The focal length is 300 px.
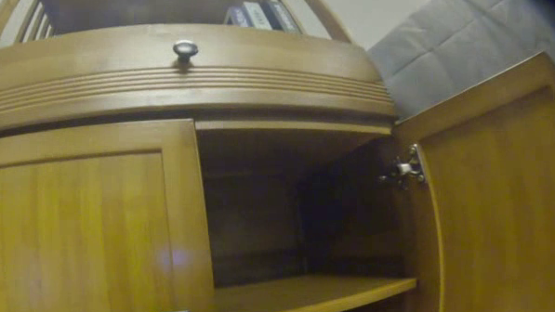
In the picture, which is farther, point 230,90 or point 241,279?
point 241,279

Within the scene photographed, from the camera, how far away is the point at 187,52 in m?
0.282

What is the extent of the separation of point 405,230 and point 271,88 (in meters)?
0.264

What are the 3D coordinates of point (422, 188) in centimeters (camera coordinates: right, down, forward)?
(18.8, 3.4, 34.7)

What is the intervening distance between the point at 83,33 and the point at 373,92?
0.367 meters

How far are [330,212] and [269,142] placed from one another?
0.785ft

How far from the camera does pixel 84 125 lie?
221mm

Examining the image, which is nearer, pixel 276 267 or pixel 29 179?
pixel 29 179

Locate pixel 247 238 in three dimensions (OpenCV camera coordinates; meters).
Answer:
(-0.053, 0.176, 0.544)

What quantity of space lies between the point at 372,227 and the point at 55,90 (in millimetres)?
456

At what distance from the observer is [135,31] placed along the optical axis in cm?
28.9

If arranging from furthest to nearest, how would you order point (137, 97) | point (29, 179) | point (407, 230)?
point (407, 230)
point (137, 97)
point (29, 179)

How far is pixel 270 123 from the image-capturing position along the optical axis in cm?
31.6

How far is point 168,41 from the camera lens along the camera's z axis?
0.297m

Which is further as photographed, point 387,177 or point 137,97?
point 387,177

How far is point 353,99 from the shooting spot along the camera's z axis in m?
0.370

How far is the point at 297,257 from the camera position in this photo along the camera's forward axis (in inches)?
22.99

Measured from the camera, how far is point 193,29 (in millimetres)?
321

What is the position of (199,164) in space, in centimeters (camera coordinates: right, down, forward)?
(-6.8, 0.8, 25.4)

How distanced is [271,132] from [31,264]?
0.277m

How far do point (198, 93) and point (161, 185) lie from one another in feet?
0.368

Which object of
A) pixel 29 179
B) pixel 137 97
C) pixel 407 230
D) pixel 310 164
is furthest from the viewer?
pixel 310 164

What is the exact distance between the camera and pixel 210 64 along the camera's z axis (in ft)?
0.993
